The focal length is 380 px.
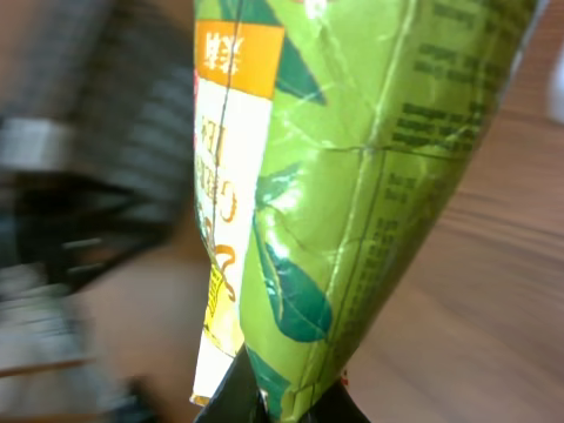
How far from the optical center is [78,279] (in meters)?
0.300

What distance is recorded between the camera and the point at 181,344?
1.835 feet

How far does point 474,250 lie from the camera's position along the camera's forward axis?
0.370 m

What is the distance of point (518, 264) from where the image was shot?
0.346 m

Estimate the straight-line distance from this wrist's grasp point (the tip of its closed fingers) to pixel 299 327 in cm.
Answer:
3.7

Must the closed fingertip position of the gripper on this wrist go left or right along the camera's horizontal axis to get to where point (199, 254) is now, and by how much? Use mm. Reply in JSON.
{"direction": "left", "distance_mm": 129}

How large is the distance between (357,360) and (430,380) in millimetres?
75

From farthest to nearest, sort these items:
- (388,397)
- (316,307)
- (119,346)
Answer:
1. (119,346)
2. (388,397)
3. (316,307)

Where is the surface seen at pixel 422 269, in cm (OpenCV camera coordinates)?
(14.4, 6.0, 39.3)

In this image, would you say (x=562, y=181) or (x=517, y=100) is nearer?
(x=562, y=181)

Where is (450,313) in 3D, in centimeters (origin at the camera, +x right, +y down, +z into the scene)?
(16.2, 9.8, 36.6)

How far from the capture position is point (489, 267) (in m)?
0.359

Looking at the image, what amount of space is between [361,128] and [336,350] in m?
0.036

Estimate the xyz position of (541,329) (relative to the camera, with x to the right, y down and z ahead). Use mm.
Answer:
(220, 100, 322)

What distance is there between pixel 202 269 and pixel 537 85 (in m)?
0.480

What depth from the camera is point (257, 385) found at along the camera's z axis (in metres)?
0.067

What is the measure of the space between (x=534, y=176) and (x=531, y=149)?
28mm

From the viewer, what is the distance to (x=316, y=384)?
6.4 cm

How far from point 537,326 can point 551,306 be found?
21mm

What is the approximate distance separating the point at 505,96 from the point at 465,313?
22.7 centimetres

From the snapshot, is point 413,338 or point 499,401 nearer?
point 499,401

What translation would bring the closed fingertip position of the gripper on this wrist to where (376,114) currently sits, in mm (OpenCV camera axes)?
(14, -48, -42)

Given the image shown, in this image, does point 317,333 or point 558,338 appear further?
point 558,338

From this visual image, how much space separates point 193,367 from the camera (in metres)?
0.535

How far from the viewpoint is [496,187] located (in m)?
0.375

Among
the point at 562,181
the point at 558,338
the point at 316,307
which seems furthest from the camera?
the point at 562,181

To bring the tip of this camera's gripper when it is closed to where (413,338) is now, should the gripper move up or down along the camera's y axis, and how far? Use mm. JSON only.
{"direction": "down", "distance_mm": 92}
